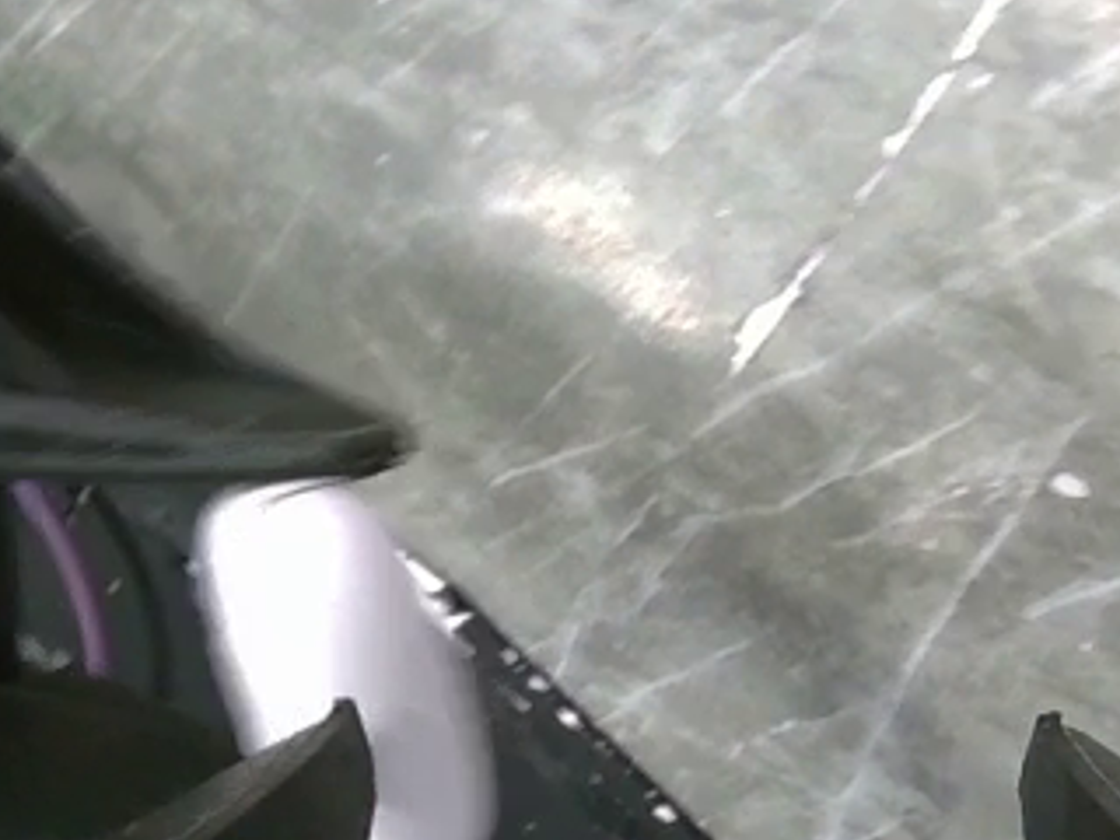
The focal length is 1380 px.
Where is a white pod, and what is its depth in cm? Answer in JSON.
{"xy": [313, 607], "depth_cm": 15.0}
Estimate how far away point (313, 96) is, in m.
0.40
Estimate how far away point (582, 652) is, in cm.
38.2
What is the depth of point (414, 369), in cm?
39.4
